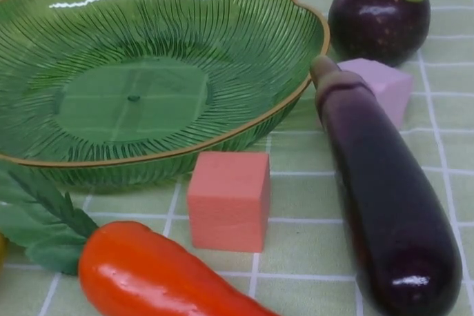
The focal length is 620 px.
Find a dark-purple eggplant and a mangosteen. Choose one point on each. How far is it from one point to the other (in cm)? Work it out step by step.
Dark-purple eggplant: at (404, 246), depth ≈ 24.7 cm
Mangosteen: at (379, 21), depth ≈ 38.2 cm
Difference across the image ≈ 14.1 cm
Depth difference = 38.2 − 24.7 = 13.5 cm
Total distance = √(difference across the image² + depth difference²) = √(14.1² + 13.5²) = 19.5 cm
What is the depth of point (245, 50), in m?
0.439
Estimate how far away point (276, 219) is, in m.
0.323
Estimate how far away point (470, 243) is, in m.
0.298
